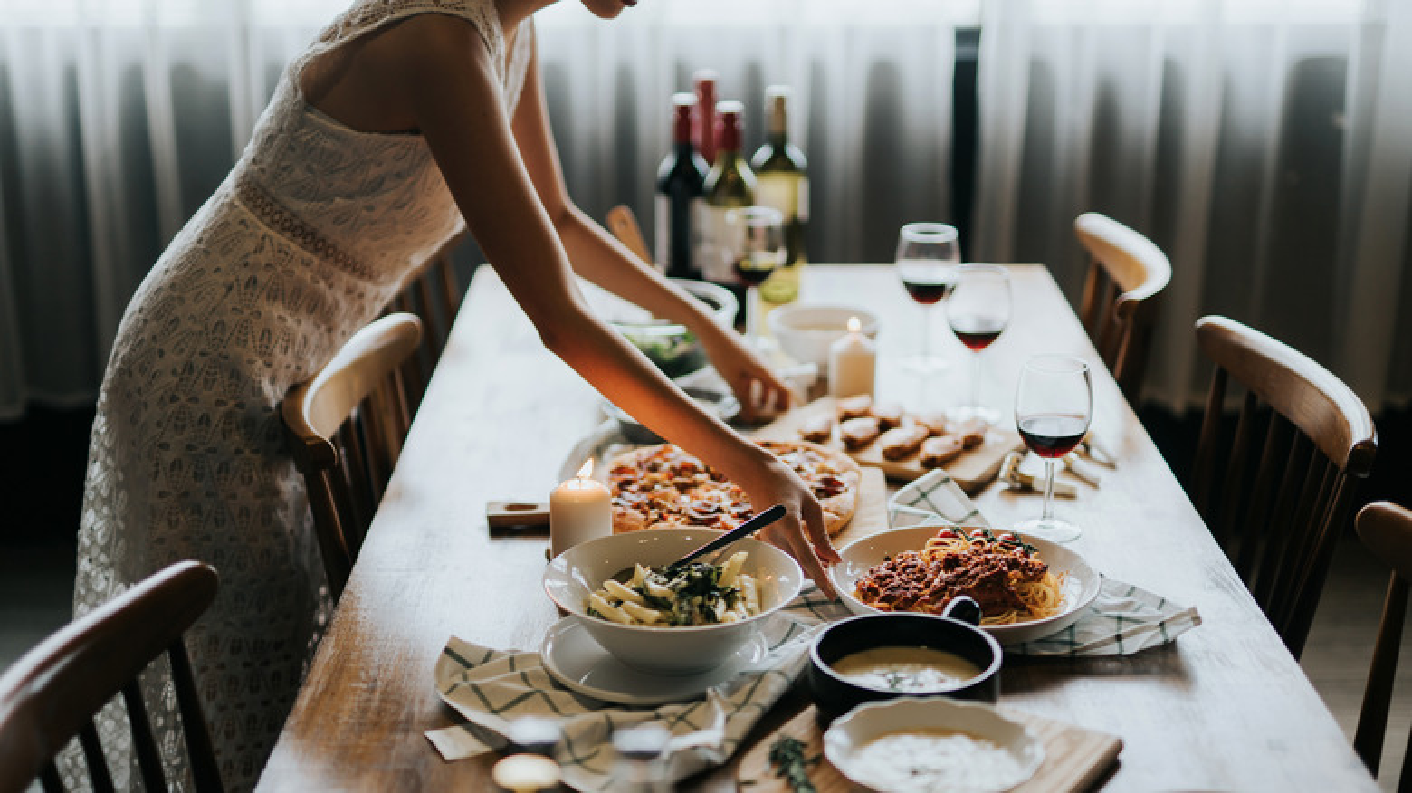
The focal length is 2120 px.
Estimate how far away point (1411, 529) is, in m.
2.030
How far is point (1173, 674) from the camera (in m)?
2.007
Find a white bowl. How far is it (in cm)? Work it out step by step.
Pixel: (667, 640)
Endpoints: (545, 591), (793, 598)
Apparent span = √((793 − 545)² + (598 − 591)²) = 248 px
Real span ≈ 23.9 cm
Distance from the camera = focal length × real span ÷ apparent span = 2120 × 23.9 ÷ 248 = 204.3 cm
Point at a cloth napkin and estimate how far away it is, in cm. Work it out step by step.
Pixel: (1101, 618)
Endpoints: (898, 491), (1163, 643)
Apparent span = √((1163 − 898)² + (643 − 491)²) = 305 px
Real span ≈ 30.1 cm
Distance from the camera = focal length × real span ÷ apparent span = 2120 × 30.1 ÷ 305 = 209.2 cm
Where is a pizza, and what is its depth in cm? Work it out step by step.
Pixel: (717, 496)
Endpoints: (612, 493), (860, 480)
Apparent span = √((860 − 612)² + (493 − 480)²) = 248 px
Real span ≈ 28.2 cm
Distance from the camera = focal length × real span ÷ apparent span = 2120 × 28.2 ÷ 248 = 241.1 cm
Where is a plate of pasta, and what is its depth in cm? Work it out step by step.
Pixel: (971, 569)
Endpoints: (837, 565), (1097, 591)
Apparent span = √((1097 − 837)² + (591 − 565)²) = 261 px
Real span ≈ 25.9 cm
Distance from the camera = focal length × real span ÷ apparent span = 2120 × 25.9 ÷ 261 = 210.4 cm
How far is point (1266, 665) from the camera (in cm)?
201.6
